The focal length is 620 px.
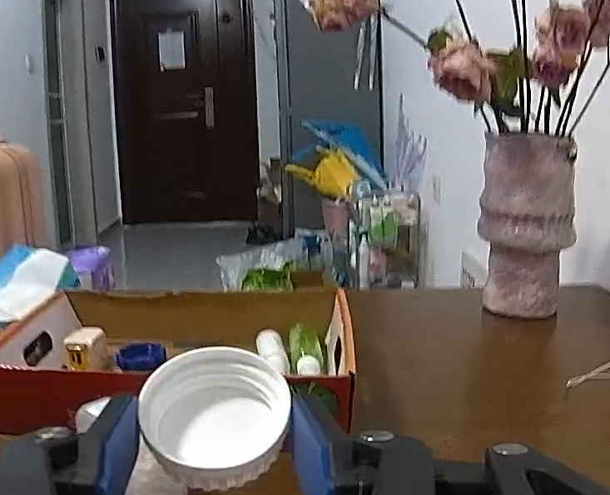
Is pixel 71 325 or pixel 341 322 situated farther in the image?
pixel 71 325

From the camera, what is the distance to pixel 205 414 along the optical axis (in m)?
0.142

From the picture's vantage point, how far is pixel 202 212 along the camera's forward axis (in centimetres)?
518.1

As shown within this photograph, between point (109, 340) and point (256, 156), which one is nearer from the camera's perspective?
point (109, 340)

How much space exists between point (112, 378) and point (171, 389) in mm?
357

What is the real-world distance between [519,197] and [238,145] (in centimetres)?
445.4

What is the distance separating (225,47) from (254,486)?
4833mm

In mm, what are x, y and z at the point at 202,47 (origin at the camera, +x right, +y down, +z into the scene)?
(-811, -1657, 4870)

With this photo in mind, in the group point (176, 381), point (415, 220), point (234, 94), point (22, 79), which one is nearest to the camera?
point (176, 381)

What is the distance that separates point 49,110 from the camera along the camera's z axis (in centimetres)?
370.1

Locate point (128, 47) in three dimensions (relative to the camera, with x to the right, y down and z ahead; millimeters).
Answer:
(-1435, -1689, 4833)

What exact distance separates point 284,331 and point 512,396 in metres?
0.264

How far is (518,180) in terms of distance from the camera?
0.744 m

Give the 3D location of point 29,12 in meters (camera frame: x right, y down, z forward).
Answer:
(-1.588, -1.418, 3.216)

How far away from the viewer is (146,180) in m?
5.098

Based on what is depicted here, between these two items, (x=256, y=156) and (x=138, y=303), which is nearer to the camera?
(x=138, y=303)

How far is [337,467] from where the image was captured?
9.6 cm

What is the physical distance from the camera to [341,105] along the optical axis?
10.784ft

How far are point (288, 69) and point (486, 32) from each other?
1.889 metres

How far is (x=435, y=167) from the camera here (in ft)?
7.149

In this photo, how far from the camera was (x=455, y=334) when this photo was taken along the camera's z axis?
74.6 centimetres

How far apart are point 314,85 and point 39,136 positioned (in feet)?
5.524

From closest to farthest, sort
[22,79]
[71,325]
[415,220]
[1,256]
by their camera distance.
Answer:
[71,325] < [1,256] < [415,220] < [22,79]
